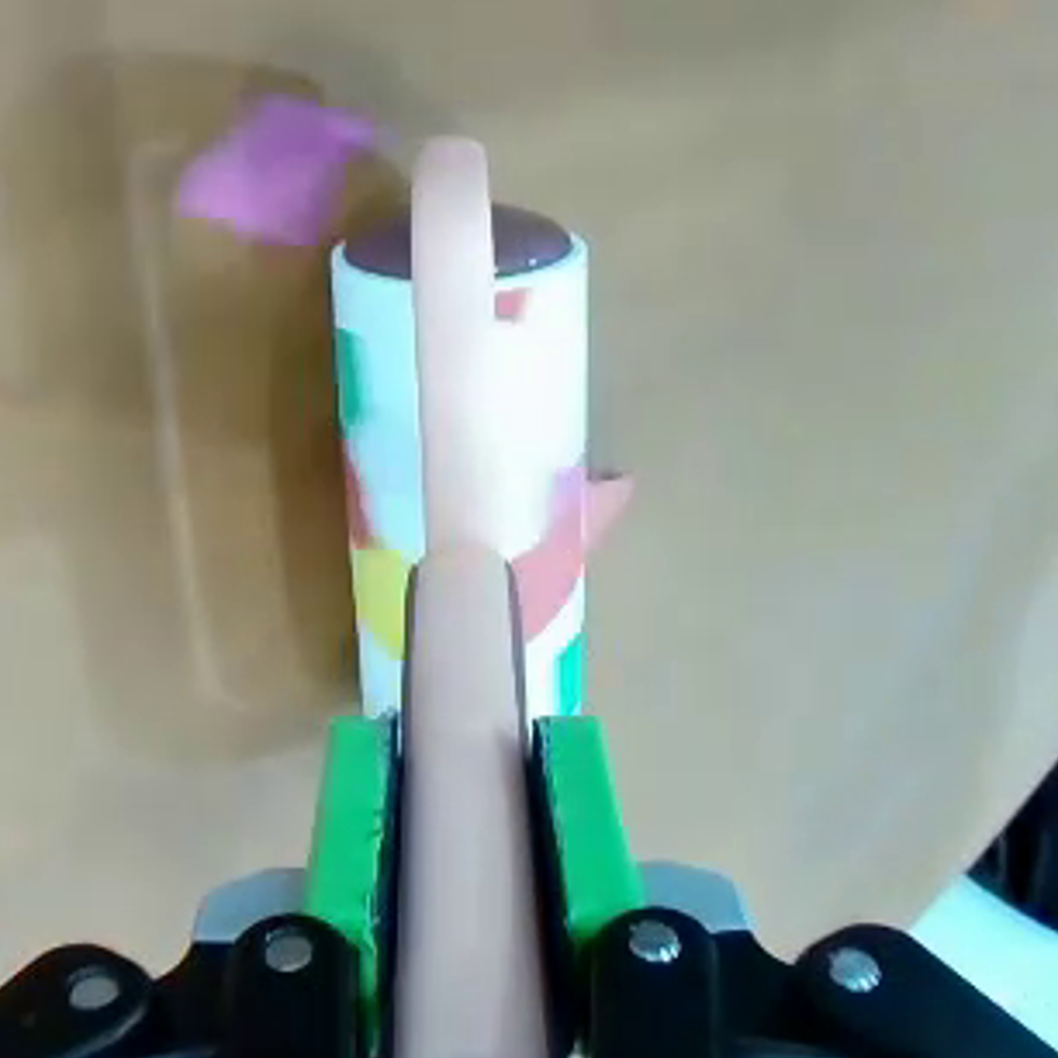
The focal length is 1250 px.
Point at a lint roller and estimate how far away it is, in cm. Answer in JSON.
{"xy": [465, 423], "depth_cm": 16.8}
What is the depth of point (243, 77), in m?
0.204
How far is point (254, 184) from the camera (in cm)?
21.2
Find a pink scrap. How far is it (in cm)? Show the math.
Pixel: (274, 171)
Edges: (248, 241), (303, 95)
Size in the image = √((303 − 248)² + (241 − 95)²) = 156 px
Real size ≈ 2.8 cm
Depth = focal length × real size ÷ size in the image = 1250 × 2.8 ÷ 156 = 22.4 cm
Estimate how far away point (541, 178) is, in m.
0.261
